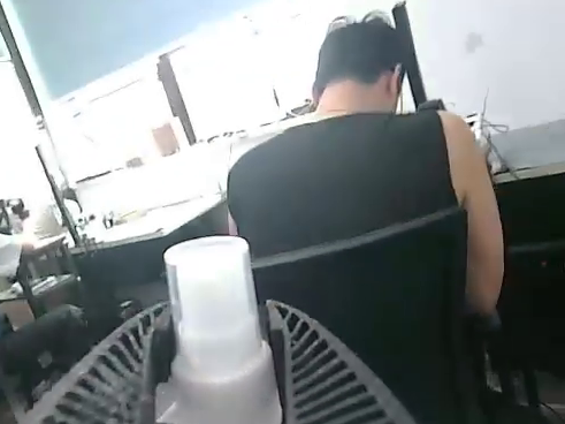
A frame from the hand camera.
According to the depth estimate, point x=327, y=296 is 0.72 m from the camera.
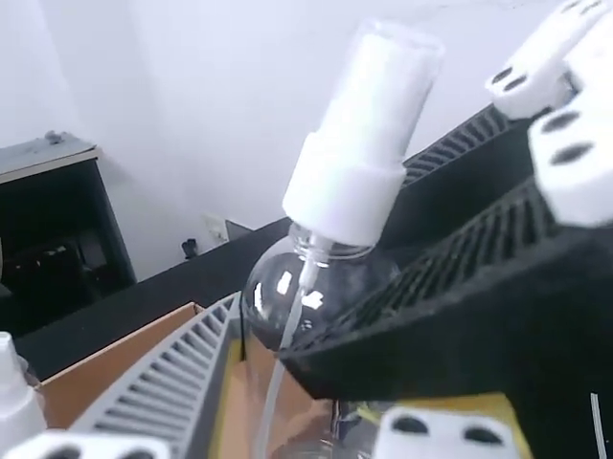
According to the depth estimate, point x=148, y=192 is 1.52 m from the camera.
